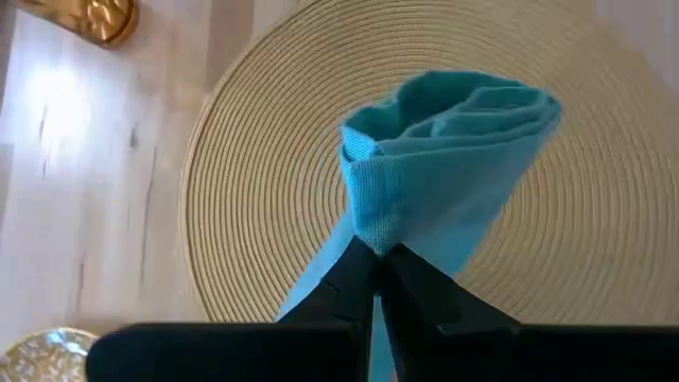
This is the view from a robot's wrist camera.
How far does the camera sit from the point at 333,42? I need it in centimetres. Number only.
28.1
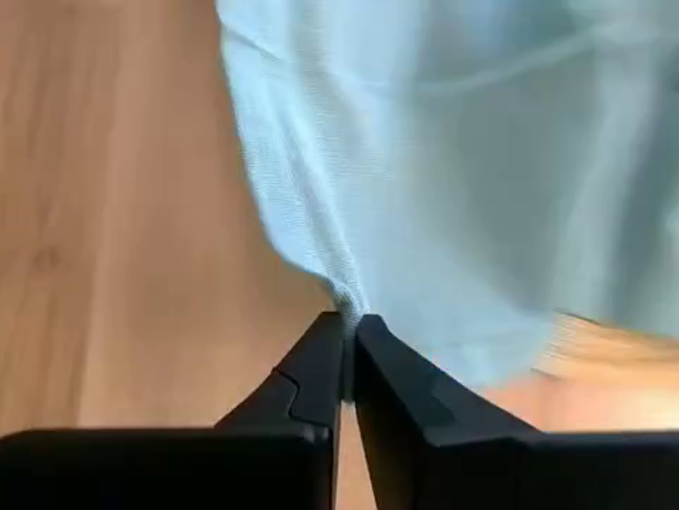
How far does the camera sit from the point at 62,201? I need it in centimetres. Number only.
15.7
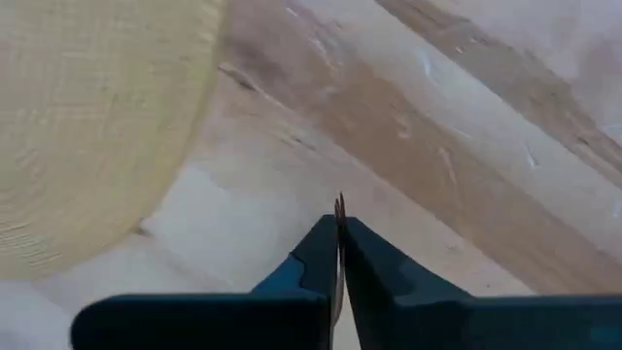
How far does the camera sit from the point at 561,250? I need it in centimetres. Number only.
11.2
